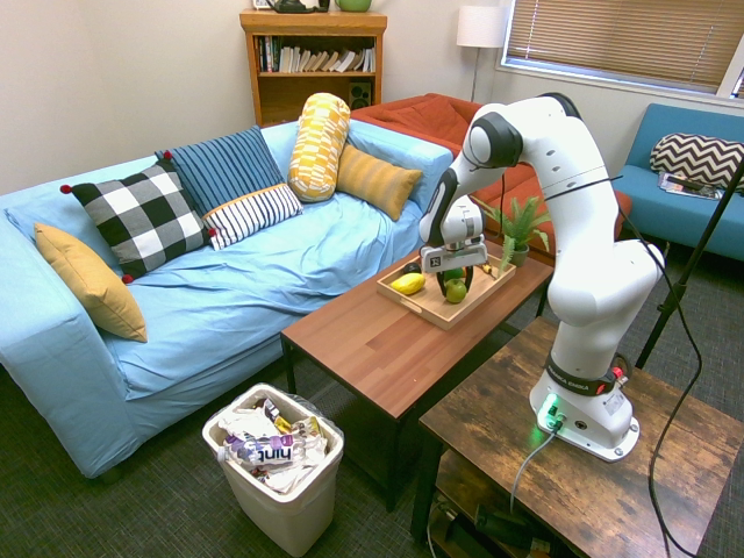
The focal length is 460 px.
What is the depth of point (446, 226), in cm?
118.3
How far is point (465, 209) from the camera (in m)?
1.22
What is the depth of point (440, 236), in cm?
119.3
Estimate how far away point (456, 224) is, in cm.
120.4
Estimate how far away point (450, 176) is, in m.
1.08
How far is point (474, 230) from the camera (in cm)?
122.5
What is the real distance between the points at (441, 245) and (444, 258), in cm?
17.4
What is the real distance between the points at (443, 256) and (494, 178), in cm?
37.0
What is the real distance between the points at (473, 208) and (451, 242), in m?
0.11
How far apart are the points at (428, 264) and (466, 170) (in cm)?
38.9
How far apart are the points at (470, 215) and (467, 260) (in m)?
0.21
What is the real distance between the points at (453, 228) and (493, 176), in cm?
19.8
